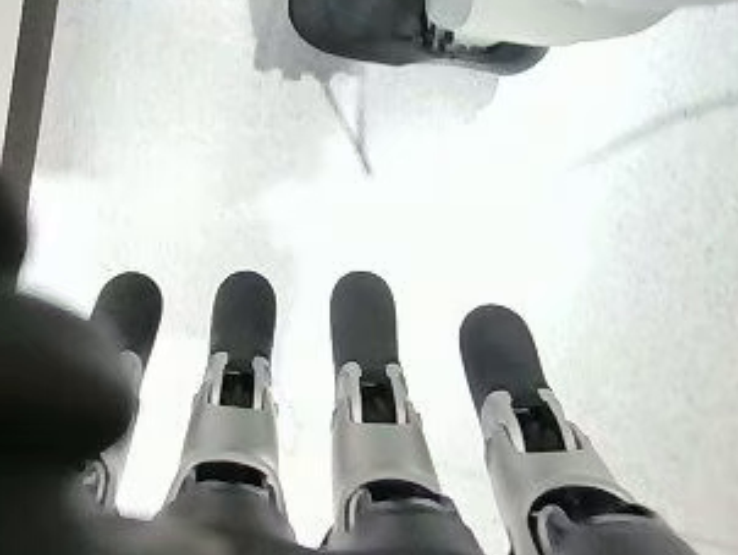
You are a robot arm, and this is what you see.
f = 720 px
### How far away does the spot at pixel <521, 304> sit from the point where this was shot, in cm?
Roughly 62.7 cm from the viewpoint.

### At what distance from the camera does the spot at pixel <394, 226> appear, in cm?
Maybe 61.2 cm.

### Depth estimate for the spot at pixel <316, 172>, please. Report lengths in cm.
Maybe 60.0 cm.

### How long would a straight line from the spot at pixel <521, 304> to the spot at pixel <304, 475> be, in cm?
About 24.0 cm, straight-line.

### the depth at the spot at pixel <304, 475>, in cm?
Around 65.0 cm.

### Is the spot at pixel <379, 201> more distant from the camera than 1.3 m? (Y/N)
N

